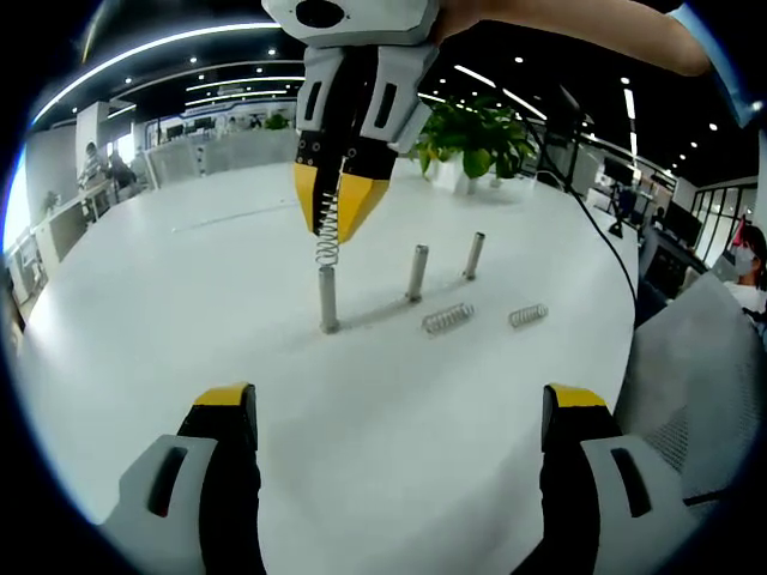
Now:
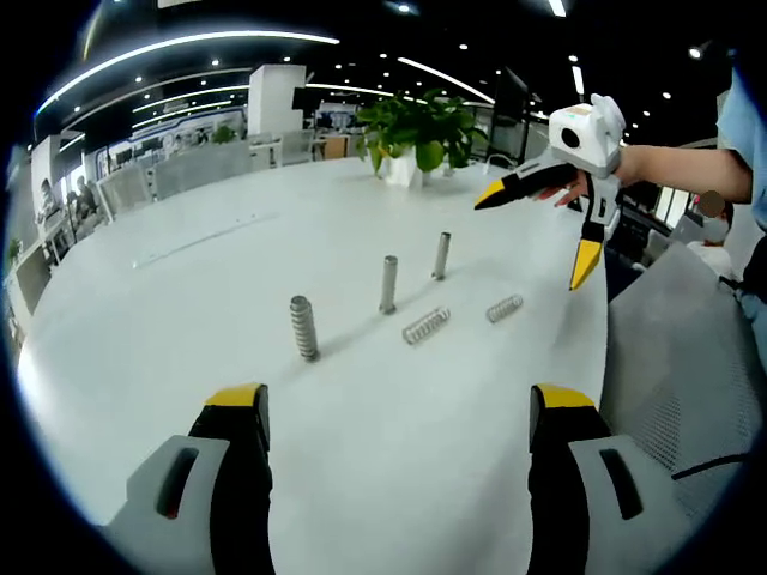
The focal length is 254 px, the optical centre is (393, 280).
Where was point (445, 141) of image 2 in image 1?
[493, 151]
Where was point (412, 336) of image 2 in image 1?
[433, 325]
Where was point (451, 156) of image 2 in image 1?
[498, 166]
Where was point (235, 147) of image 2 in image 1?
[287, 135]
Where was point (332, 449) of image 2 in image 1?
[330, 418]
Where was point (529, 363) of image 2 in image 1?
[545, 372]
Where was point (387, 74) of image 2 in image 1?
[443, 81]
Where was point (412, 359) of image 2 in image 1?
[430, 350]
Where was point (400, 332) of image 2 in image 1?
[421, 320]
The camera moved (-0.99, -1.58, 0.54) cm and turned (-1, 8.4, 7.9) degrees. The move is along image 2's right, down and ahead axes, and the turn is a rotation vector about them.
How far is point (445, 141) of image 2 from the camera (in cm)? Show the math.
In image 1: (493, 151)
Lens distortion: too large to triangulate
Depth by eye ≈ 59.6 cm
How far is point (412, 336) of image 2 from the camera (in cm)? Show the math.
In image 1: (433, 325)
Lens distortion: small
Without the rotation = (433, 325) rotated by (1, -8.4, -7.9) degrees = (401, 317)
Parallax in y = 317 − 336 = -19 px
Pixels from centre = 317 − 280 = 37 px
Depth = (focal length × move down − pixels from centre × move ahead) ÷ parallax = (254 × (-1.58) − 37 × 0.54) ÷ (-19) = (-401.32 − 19.98) ÷ (-19) = -421.3 ÷ (-19) = 22.2 cm
